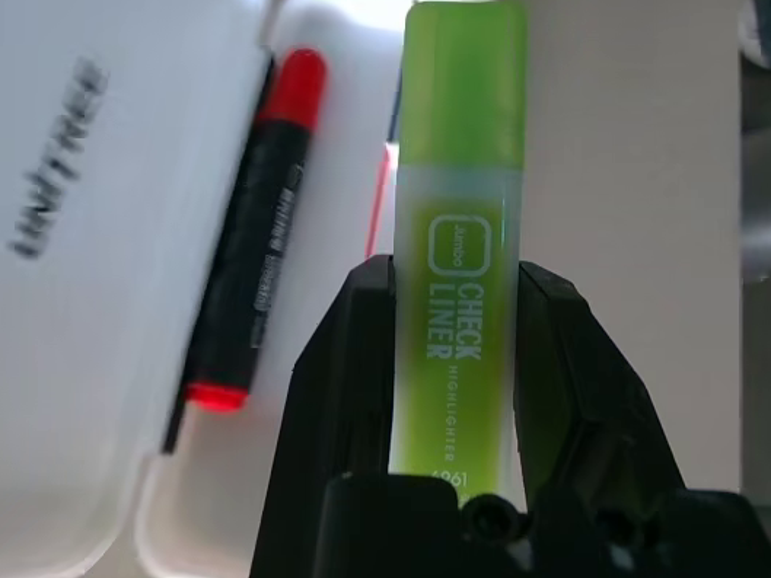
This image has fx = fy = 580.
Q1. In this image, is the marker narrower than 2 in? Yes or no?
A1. Yes.

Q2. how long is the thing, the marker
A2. Roughly 4.9 in.

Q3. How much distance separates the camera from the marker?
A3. Roughly 7.0 in.

